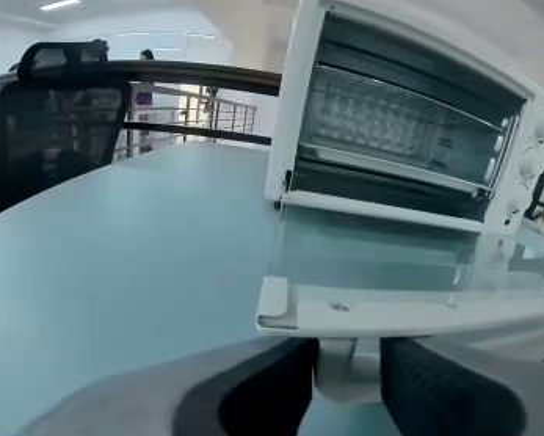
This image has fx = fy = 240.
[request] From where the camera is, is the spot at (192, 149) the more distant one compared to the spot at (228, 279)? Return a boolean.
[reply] True
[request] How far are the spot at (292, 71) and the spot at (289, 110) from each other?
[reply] ~0.042m.
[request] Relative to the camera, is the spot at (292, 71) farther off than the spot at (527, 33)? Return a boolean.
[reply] False
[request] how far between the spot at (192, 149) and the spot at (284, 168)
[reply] ~0.457m.
